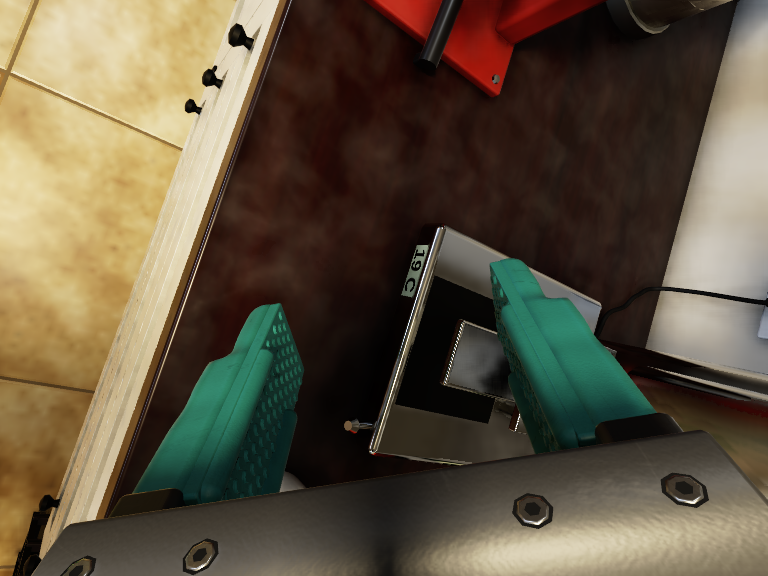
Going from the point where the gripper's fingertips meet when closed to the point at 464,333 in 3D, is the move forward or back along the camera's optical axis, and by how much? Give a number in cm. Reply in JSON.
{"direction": "forward", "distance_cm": 14.3}

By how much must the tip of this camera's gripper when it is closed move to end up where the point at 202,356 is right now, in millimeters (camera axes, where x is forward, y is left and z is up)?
(196, 141, -42)

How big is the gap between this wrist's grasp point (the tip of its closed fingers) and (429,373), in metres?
0.279

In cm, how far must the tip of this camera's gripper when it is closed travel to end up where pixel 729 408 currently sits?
20.6

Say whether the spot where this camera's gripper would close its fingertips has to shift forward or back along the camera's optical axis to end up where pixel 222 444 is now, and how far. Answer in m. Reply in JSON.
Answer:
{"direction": "back", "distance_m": 0.059}

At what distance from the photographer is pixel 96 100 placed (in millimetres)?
1024

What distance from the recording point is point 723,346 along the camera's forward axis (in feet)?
1.968

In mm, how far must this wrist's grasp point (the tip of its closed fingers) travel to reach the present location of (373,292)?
270

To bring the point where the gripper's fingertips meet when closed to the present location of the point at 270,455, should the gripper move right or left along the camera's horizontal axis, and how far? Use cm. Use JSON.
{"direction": "left", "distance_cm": 3.2}

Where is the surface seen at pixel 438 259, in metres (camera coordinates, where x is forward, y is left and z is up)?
(0.415, -0.049, 0.026)

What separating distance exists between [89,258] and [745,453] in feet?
3.904

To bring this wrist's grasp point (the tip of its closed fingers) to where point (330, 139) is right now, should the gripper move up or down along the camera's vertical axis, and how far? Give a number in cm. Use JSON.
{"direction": "up", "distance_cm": 13.6}

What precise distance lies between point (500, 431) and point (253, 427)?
41.4 centimetres

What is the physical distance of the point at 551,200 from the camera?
53.8 centimetres

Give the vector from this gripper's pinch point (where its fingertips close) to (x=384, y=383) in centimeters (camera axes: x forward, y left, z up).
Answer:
(25.6, 0.2, -7.5)

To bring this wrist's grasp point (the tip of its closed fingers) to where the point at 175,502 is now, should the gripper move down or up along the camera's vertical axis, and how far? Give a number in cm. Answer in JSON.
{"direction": "down", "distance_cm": 2.8}

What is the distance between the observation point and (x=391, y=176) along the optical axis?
422 mm

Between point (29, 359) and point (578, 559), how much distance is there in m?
1.252

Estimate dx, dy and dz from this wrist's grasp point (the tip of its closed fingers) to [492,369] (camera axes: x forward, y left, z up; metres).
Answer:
(0.160, -0.072, -0.045)

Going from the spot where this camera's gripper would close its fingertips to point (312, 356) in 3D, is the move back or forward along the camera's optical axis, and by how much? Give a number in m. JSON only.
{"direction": "forward", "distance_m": 0.244}
